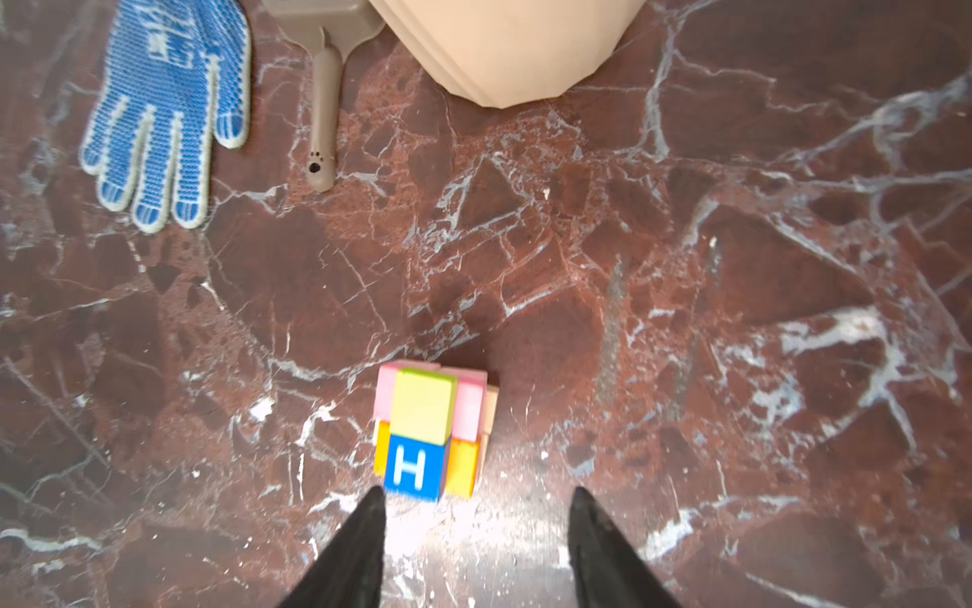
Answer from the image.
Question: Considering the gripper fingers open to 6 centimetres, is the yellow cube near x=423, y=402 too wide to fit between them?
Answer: No.

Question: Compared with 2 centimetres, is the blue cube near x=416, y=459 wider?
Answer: Yes.

